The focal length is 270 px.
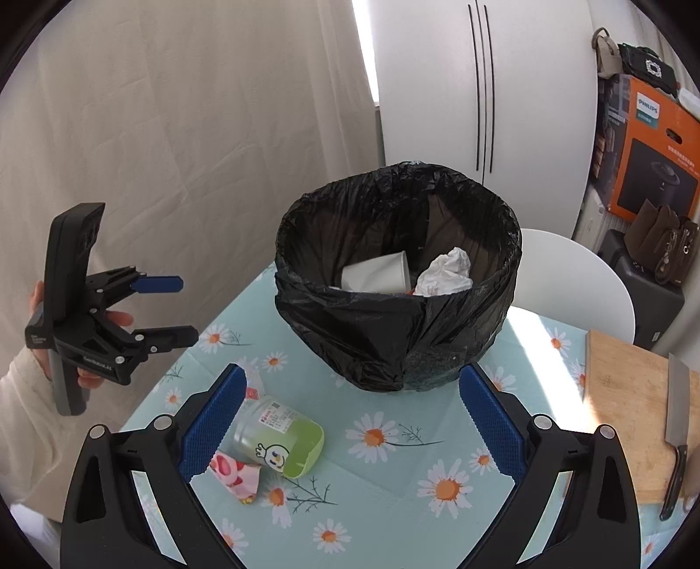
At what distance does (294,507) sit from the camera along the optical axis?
21.9 centimetres

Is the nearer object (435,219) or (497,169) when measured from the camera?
(435,219)

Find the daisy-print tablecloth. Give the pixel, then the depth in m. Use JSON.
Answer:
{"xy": [394, 504], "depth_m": 0.211}

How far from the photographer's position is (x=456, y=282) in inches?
10.39

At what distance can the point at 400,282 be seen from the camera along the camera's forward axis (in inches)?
13.26

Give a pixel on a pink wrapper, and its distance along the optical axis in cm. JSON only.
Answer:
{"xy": [234, 475], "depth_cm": 21.0}

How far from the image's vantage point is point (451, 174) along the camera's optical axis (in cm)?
29.0

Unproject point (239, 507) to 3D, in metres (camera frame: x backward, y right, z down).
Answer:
(-0.217, -0.128, 0.252)

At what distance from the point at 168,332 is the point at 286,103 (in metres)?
0.762

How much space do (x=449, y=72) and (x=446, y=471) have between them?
125.6 cm

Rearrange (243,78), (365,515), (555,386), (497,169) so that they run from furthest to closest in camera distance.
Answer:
1. (497,169)
2. (243,78)
3. (555,386)
4. (365,515)

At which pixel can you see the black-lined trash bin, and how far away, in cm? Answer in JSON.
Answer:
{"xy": [357, 328], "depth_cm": 18.6}

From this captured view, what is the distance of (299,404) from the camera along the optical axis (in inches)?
12.35

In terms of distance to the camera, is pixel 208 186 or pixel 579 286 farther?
pixel 208 186

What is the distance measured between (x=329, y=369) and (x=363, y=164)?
1.015m

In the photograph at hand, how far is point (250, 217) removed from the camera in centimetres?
69.7

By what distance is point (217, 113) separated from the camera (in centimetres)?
48.8

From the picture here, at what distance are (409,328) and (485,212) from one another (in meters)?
0.182

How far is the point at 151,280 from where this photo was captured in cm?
22.5

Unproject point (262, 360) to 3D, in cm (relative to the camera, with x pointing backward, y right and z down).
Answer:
(-36.9, -12.6, 10.1)

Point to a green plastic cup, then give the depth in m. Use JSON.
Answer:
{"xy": [284, 442], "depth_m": 0.217}
